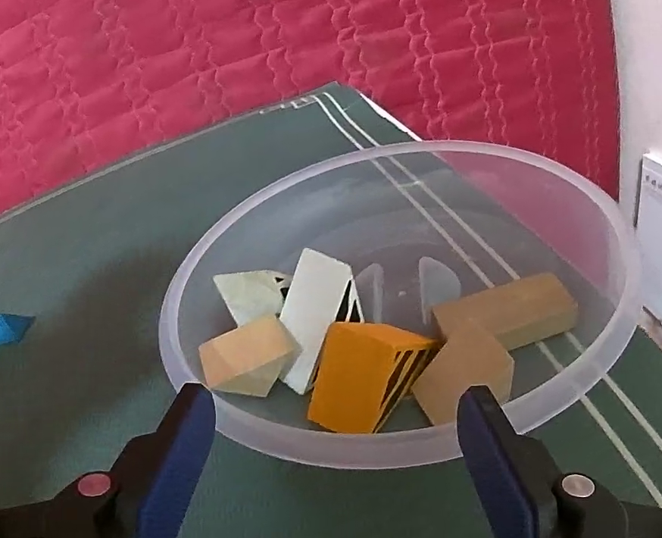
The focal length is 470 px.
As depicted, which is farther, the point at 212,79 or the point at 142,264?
the point at 212,79

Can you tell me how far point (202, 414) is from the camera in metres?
0.104

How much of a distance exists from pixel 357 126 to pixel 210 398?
0.388 metres

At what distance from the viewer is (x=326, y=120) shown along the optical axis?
483mm

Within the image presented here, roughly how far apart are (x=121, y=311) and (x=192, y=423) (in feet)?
0.715

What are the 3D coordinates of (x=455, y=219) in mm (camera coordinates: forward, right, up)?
(276, 76, 30)

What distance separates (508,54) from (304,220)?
1.743 ft

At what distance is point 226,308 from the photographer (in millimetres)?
241

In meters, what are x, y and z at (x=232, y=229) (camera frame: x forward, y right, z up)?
(0.268, -0.058, 0.023)

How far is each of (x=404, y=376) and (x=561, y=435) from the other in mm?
65

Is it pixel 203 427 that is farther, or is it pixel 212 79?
pixel 212 79

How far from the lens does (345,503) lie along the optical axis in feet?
0.496

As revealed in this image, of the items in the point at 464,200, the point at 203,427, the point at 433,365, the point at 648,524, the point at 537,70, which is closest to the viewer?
the point at 648,524

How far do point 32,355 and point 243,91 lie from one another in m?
0.454

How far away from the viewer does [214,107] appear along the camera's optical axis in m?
0.600

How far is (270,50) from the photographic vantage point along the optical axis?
57.7cm

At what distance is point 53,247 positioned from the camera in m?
0.412

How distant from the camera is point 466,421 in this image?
103 mm

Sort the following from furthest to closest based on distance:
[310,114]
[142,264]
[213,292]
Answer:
[310,114], [142,264], [213,292]

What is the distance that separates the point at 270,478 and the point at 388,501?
0.154 feet

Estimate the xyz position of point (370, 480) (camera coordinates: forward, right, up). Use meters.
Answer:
(0.156, 0.014, -0.076)

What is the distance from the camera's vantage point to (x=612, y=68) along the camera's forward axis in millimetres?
666

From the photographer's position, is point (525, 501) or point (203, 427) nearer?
point (525, 501)
